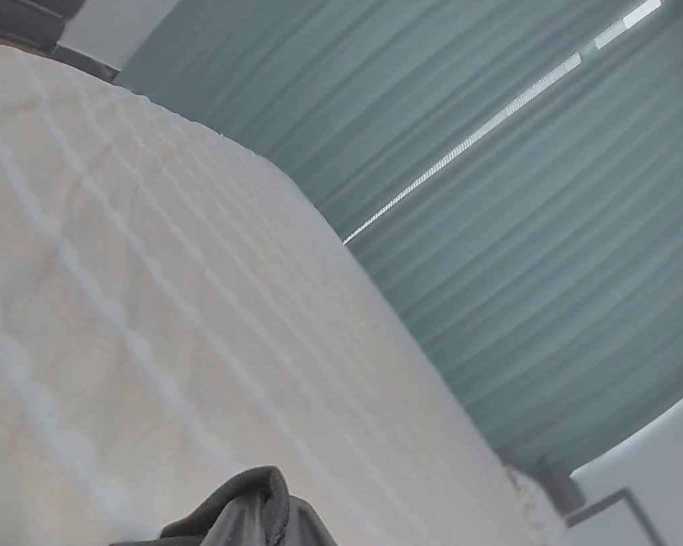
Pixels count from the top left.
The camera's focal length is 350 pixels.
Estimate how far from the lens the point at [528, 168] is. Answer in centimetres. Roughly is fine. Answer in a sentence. The distance from the camera to the point at [528, 168] is 145 centimetres.
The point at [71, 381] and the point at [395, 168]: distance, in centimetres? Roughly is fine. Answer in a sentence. distance from the point at [71, 381] to the point at [395, 168] is roughly 155 centimetres
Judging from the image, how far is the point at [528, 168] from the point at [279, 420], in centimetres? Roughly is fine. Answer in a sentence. The point at [528, 168] and the point at [279, 420] are 158 centimetres apart.
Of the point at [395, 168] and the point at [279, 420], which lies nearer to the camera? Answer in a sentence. In this photo, of the point at [395, 168] and the point at [279, 420], the one closer to the camera is the point at [279, 420].
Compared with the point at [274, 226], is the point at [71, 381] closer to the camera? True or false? True.
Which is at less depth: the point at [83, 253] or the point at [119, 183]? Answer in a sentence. Comparing how far the point at [83, 253] and the point at [119, 183] are from the camera, the nearer is the point at [83, 253].
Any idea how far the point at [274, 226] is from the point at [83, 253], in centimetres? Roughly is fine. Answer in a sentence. The distance of the point at [274, 226] from the point at [83, 253] is about 47 centimetres.
